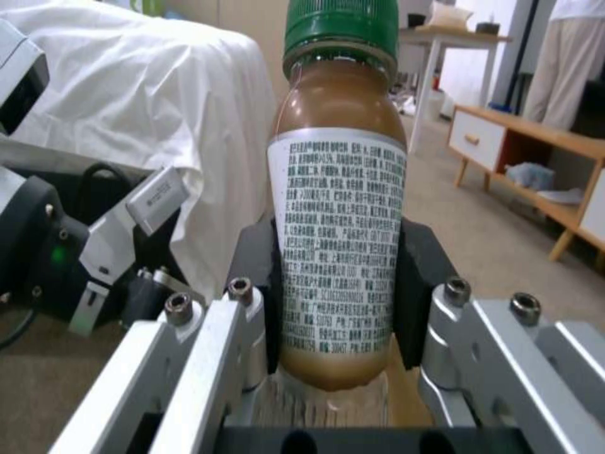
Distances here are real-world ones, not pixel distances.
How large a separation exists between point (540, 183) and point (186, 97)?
1640 millimetres

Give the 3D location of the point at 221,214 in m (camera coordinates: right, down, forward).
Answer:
(-0.156, -0.018, 0.590)

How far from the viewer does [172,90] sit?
52.6cm

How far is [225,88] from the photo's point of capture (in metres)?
0.638

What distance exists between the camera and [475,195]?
6.252 ft

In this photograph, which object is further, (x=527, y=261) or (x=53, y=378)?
(x=527, y=261)

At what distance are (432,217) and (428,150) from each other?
1305 mm

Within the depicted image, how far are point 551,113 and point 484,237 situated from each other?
1.190 meters

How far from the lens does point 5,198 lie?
0.176m

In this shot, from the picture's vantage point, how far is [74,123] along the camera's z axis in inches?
20.64

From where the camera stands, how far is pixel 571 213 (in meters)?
1.299

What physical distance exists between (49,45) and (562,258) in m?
1.826

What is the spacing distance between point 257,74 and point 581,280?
1.485m

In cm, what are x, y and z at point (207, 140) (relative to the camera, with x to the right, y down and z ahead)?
(-17.1, -11.5, 54.8)

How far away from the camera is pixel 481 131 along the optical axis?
1.780 metres

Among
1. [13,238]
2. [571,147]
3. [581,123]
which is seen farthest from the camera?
[581,123]

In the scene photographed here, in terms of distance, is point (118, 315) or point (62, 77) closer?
point (118, 315)

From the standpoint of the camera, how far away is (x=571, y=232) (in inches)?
50.56

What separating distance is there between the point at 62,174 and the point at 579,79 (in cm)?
263.0

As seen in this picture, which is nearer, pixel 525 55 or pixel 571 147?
pixel 571 147

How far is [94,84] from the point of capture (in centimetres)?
51.7

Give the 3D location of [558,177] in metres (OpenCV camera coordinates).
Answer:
(1.268, -0.182, 1.513)

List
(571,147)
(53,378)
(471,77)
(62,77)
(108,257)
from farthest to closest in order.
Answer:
1. (471,77)
2. (571,147)
3. (53,378)
4. (62,77)
5. (108,257)
